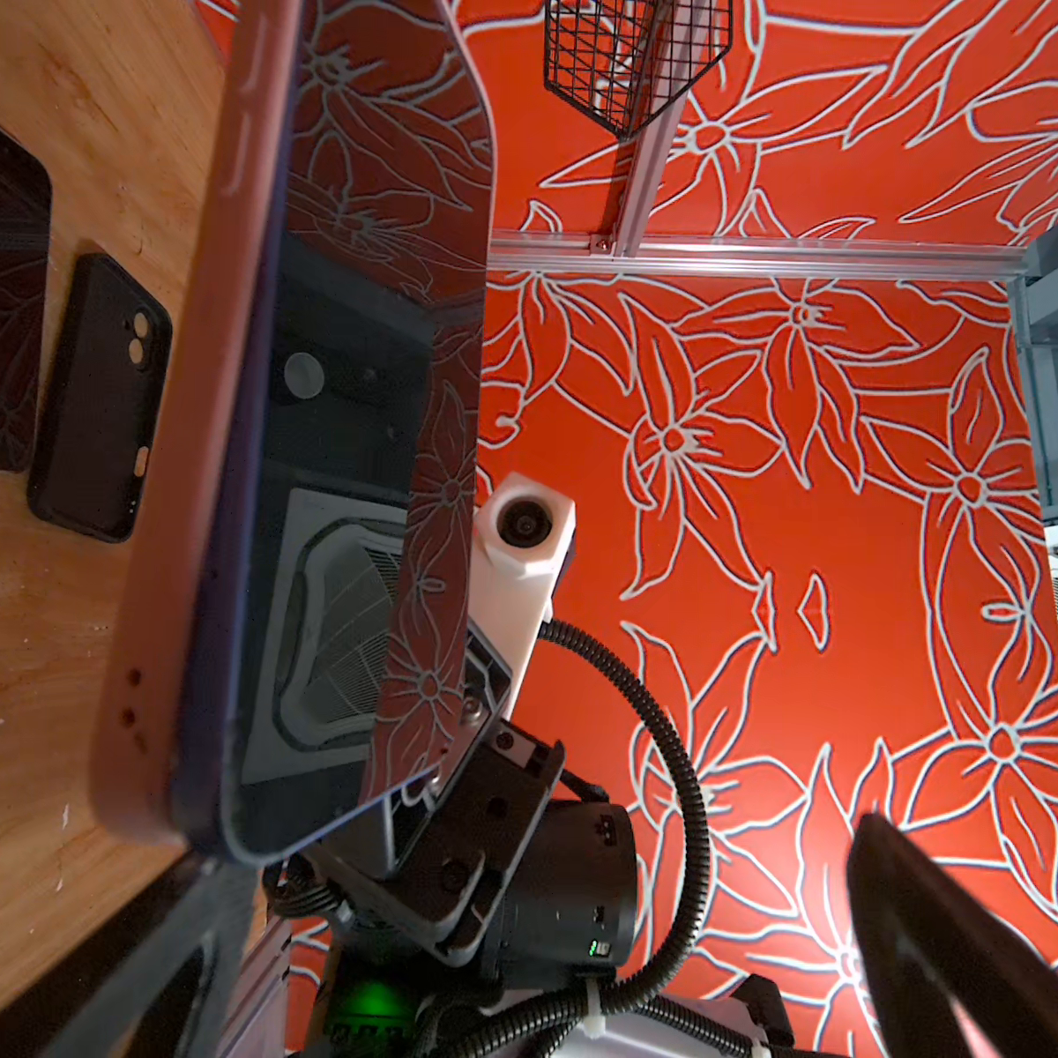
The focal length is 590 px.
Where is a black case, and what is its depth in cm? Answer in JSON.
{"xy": [101, 394], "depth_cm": 34.7}
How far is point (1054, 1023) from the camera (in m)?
0.060
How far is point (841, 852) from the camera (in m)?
0.691
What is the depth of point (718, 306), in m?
0.797
